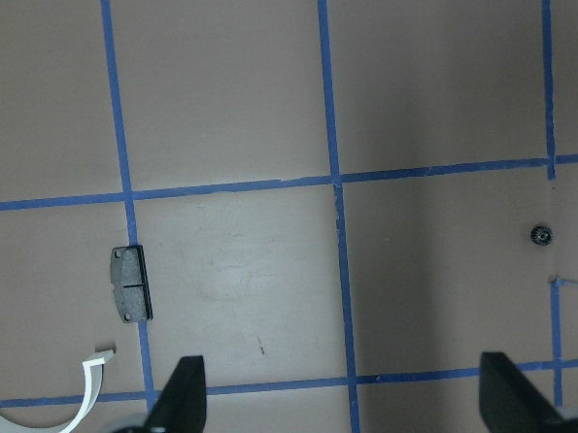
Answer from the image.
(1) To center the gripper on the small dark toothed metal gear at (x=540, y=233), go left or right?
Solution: Right.
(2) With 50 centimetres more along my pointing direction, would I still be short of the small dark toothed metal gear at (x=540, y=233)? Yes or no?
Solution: No.
